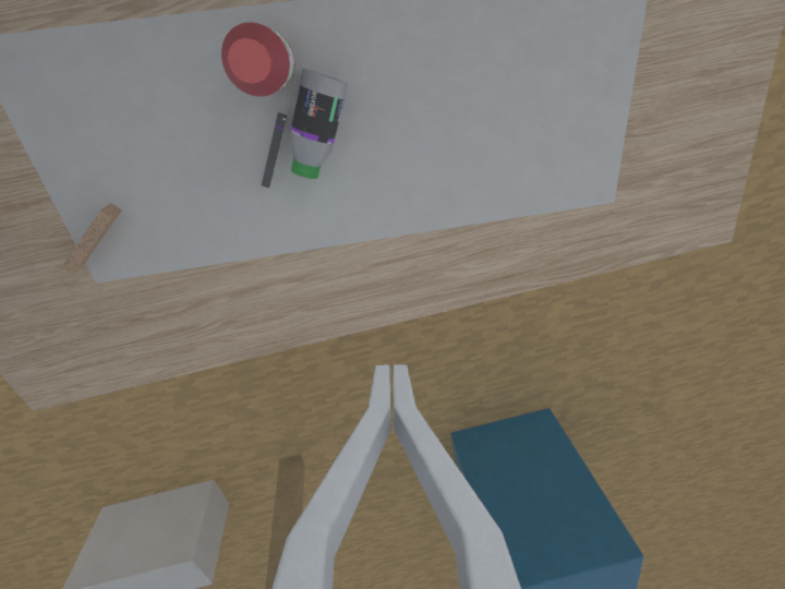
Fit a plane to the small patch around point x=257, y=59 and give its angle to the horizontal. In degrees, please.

approximately 0°

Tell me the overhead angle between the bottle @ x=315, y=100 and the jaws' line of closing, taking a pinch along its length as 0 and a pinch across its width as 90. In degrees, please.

approximately 72°

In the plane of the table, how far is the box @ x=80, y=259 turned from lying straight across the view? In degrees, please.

approximately 46°

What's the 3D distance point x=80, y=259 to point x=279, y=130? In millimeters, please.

approximately 264 millimeters

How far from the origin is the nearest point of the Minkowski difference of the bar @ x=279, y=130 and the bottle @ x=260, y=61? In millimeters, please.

approximately 22 millimeters

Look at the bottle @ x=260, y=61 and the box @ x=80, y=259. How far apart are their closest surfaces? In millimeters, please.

approximately 204 millimeters

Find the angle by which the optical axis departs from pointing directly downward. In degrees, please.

approximately 30°

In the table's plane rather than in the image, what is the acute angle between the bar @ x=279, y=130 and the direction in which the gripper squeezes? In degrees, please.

approximately 69°

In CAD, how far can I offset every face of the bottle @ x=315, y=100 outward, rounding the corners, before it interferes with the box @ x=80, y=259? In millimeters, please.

approximately 197 millimeters

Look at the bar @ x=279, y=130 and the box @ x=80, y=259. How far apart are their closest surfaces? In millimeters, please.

approximately 158 millimeters

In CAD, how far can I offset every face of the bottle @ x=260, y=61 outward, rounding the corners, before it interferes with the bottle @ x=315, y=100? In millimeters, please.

approximately 8 millimeters

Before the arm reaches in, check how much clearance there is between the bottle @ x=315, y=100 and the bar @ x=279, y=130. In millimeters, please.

approximately 10 millimeters

